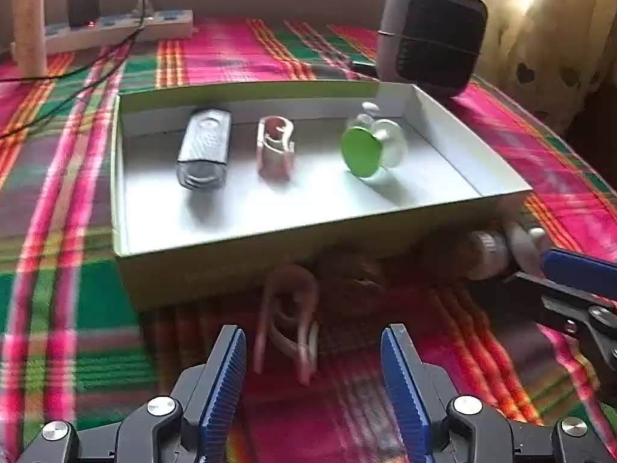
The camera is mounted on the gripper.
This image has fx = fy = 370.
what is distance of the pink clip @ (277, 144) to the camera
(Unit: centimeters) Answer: 22.7
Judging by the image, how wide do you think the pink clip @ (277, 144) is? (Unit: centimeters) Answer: 2.3
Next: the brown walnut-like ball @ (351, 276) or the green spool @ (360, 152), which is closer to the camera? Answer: brown walnut-like ball
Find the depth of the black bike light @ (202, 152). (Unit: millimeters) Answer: 190
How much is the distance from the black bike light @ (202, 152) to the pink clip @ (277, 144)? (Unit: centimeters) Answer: 5.4
